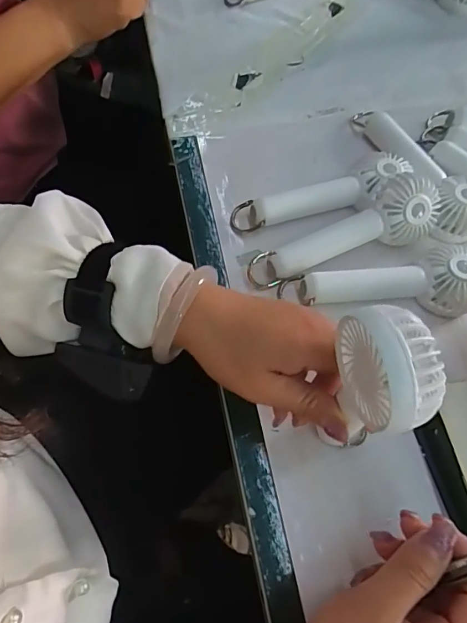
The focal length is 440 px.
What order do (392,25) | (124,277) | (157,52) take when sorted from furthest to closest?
(392,25)
(157,52)
(124,277)

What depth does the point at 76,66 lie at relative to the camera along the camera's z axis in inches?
49.95

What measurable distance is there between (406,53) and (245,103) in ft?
0.65

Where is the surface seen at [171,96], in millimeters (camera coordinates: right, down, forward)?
(-64, -218, 446)

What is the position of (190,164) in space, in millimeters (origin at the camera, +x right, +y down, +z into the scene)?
(-42, -139, 416)

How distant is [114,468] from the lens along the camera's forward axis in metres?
0.51

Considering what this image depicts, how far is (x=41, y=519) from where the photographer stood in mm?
233

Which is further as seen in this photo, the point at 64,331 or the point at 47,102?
the point at 47,102

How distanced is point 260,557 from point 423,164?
356 mm

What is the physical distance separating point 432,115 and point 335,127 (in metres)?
0.10

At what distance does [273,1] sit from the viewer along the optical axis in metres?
0.52

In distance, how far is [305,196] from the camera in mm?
387

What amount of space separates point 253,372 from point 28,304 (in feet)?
0.51

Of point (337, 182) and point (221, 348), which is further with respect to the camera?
point (337, 182)

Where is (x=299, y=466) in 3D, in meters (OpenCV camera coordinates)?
(0.045, 0.109, 0.310)

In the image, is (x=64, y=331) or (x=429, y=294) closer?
(x=64, y=331)

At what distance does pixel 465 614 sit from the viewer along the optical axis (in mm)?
216

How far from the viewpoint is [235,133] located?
1.422 ft

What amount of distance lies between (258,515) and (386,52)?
494mm

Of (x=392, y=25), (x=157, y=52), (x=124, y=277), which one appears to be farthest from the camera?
(x=392, y=25)

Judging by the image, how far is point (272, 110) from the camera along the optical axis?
45.1 cm

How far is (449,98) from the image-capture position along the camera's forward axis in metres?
0.47

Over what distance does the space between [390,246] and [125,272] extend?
23.3 cm
